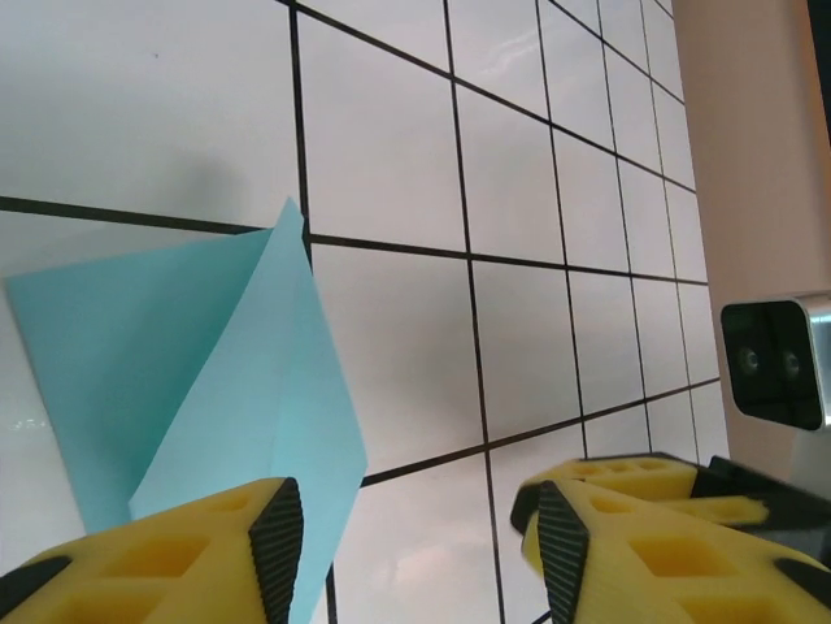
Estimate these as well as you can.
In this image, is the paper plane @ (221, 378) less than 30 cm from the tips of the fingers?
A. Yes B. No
A
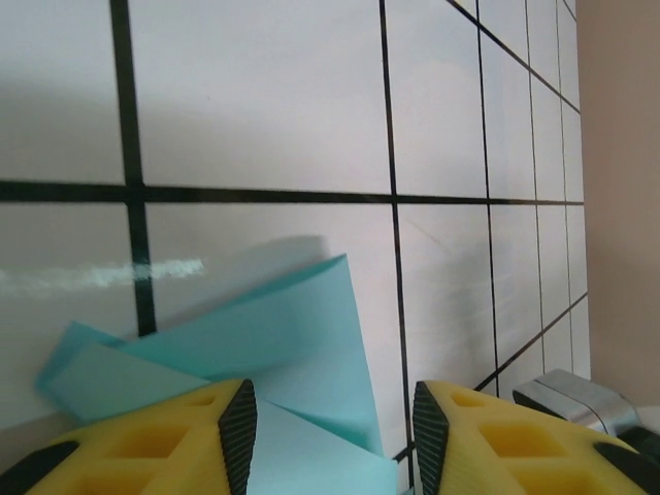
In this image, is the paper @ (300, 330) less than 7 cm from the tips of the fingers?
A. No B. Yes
B
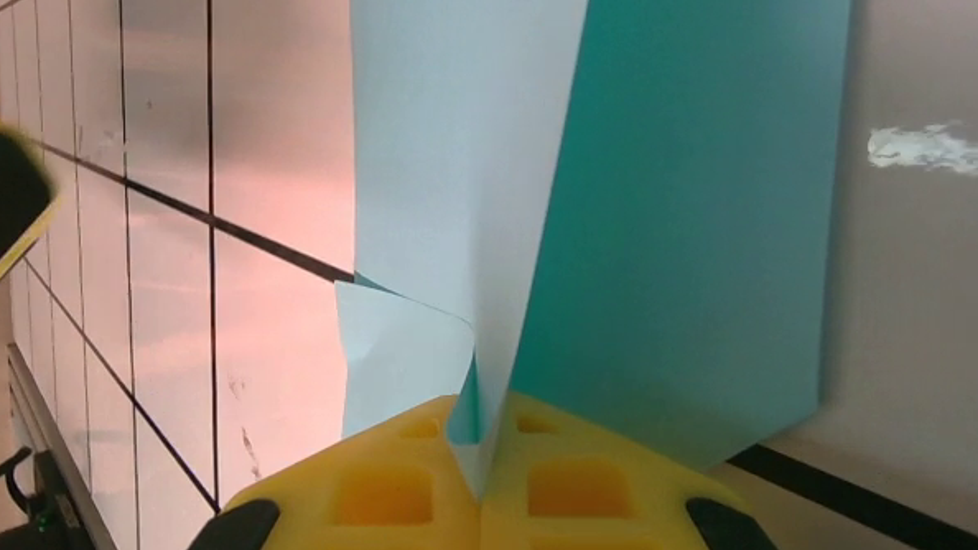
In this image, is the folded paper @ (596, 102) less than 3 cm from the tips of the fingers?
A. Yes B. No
B
